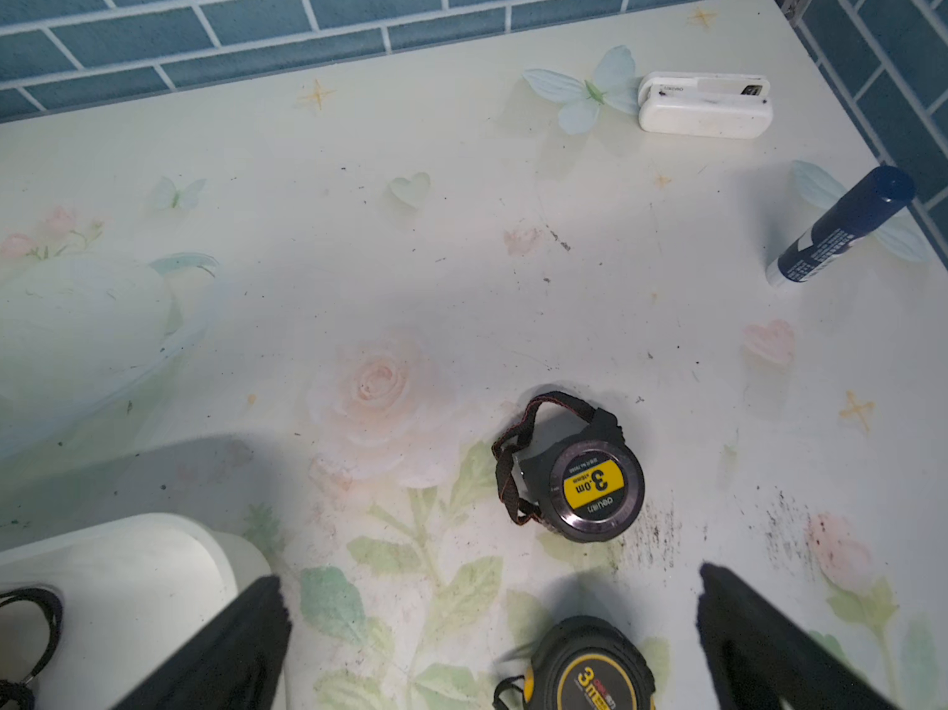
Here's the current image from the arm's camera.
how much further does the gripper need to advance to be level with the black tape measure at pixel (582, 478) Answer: 12.3 cm forward.
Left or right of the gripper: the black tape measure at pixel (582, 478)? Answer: Looks like right.
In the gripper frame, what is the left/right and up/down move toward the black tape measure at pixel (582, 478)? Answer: You'd move 5.6 cm right and 8.2 cm down.
